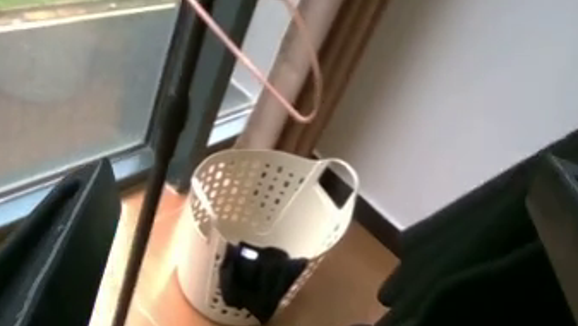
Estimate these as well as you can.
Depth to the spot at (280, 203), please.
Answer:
160.9cm
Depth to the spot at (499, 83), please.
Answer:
162.0cm
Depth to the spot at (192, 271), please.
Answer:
136.4cm
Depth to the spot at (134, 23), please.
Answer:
139.9cm
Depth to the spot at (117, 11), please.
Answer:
133.7cm
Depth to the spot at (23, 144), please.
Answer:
138.8cm
